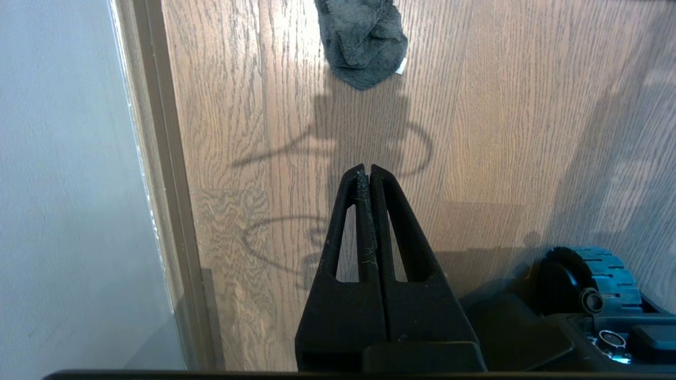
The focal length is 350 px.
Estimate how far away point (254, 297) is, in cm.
59.1
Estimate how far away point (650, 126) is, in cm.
46.1
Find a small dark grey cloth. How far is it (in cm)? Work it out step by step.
Pixel: (365, 41)
Edges: (324, 47), (403, 33)
Span in pixels = √((403 − 324)² + (47 − 33)²) = 80 px
Physical span ≈ 9.6 cm
Depth = focal length × physical span / span in pixels = 350 × 9.6 / 80 = 42.0 cm
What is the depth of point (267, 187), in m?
0.506
